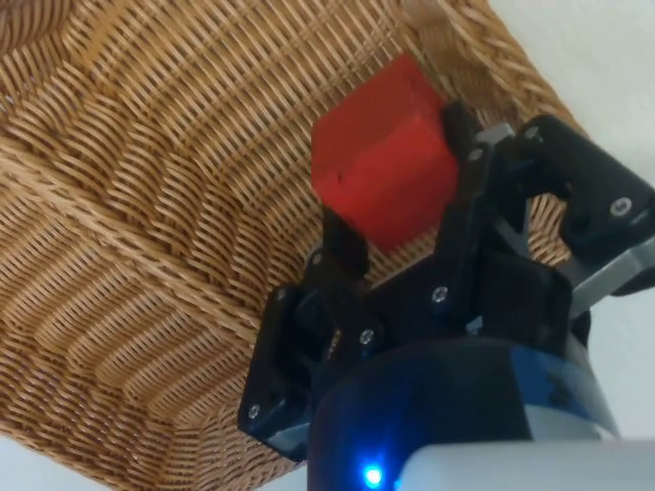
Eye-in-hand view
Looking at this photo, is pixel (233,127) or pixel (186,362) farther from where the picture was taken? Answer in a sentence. Pixel (186,362) is further.
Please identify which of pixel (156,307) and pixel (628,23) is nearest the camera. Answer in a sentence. Pixel (628,23) sits closer.
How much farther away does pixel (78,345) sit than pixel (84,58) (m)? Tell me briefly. 0.137 m farther.
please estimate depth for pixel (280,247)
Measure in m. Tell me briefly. About 0.350 m from the camera.
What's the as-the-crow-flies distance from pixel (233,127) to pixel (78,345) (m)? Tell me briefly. Best guess: 0.212 m.
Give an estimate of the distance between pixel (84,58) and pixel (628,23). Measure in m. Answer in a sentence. I'd say 0.247 m.
